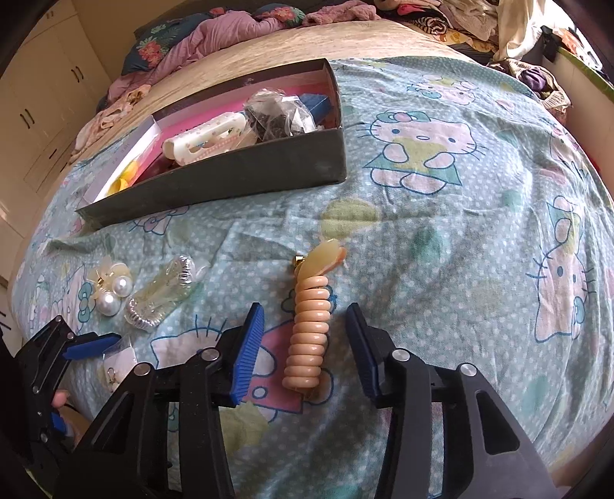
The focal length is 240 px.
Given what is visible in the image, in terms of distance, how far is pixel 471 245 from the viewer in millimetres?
106

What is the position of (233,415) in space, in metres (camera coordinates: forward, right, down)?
(0.094, -0.036, 0.083)

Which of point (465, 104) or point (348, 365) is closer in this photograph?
point (348, 365)

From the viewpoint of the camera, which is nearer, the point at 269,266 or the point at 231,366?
the point at 231,366

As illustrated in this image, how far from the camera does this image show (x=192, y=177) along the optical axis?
0.147 m

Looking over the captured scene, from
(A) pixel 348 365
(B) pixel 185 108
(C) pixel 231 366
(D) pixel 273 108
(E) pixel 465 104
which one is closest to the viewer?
(C) pixel 231 366

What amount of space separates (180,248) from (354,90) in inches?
9.78

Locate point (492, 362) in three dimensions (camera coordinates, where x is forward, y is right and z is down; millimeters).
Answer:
(76, 89, 52)

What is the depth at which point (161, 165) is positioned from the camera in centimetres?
17.8

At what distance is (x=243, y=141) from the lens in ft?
0.553

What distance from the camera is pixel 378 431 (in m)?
0.077

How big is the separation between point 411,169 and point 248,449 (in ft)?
0.629

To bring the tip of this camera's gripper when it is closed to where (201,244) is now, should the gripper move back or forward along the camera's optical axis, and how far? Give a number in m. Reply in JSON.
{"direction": "forward", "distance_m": 0.026}

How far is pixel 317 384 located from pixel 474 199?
0.140m

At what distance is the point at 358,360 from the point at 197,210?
0.153m

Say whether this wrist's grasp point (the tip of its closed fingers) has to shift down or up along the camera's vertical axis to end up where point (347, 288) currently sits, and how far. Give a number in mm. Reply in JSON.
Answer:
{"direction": "up", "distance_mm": 18}

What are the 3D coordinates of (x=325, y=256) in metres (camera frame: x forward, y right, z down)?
(0.119, 0.010, 0.003)

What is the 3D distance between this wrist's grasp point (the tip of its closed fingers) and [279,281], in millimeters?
25

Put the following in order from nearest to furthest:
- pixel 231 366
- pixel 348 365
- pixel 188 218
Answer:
1. pixel 231 366
2. pixel 348 365
3. pixel 188 218

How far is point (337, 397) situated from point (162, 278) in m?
0.122

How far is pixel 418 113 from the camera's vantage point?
0.581ft

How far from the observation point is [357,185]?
0.467 feet

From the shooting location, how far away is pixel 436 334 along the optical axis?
0.090m

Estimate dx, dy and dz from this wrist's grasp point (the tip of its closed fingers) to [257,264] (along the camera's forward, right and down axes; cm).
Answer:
(0.8, -2.9, -2.9)

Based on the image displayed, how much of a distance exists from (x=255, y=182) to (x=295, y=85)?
216mm

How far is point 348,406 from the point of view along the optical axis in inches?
3.44

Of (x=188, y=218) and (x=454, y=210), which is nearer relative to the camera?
(x=454, y=210)
